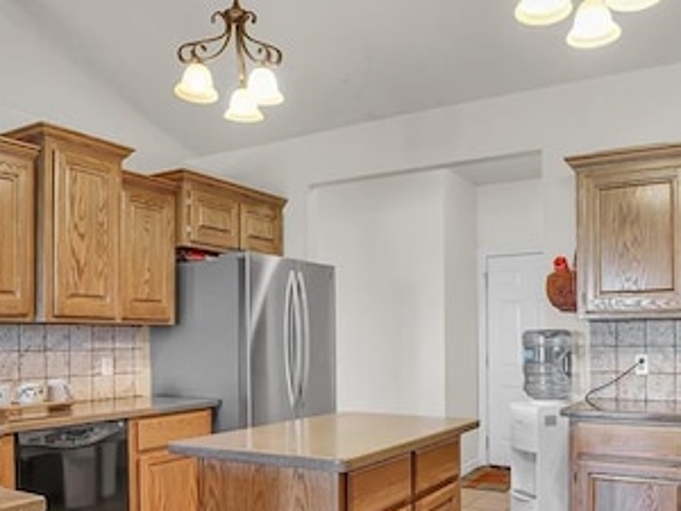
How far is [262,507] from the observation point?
1.94 metres

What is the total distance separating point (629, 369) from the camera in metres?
3.39

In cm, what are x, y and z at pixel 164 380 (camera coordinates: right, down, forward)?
(-109, 80, 405)

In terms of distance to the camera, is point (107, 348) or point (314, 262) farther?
point (314, 262)

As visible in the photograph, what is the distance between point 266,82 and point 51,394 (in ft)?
6.95

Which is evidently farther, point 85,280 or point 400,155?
point 400,155

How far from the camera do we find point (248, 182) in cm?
516

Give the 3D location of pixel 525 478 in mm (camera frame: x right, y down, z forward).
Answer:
(978, 1173, 3204)

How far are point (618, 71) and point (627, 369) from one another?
1660 millimetres

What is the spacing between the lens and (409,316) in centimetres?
533

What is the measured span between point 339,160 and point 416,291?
51.4 inches

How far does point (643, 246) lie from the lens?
3.11 m

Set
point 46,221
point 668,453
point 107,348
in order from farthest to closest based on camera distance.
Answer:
1. point 107,348
2. point 46,221
3. point 668,453

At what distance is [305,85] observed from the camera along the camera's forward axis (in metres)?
4.34

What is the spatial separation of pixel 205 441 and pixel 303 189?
296cm

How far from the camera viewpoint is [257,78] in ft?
8.71

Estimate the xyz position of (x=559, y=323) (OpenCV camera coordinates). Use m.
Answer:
(1.31, 0.41, 3.72)

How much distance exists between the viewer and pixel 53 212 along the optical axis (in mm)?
3326

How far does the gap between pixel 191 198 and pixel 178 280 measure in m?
0.52

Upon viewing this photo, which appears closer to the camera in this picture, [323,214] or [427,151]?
[427,151]

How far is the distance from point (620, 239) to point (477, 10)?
1.42 meters

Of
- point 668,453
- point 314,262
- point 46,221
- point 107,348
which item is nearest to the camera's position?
point 668,453

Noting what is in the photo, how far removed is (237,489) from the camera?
1.99 meters
